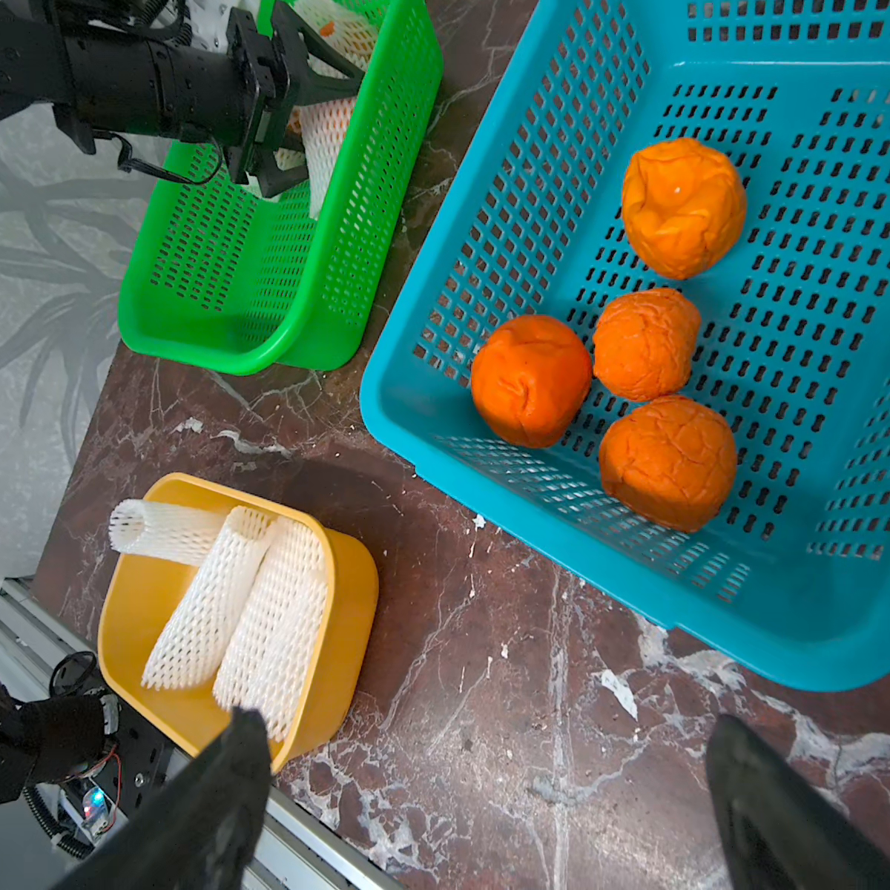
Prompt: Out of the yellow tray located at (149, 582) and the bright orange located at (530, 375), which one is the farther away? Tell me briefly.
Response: The yellow tray, I'd say.

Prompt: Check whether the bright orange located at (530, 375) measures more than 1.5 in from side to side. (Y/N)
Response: Y

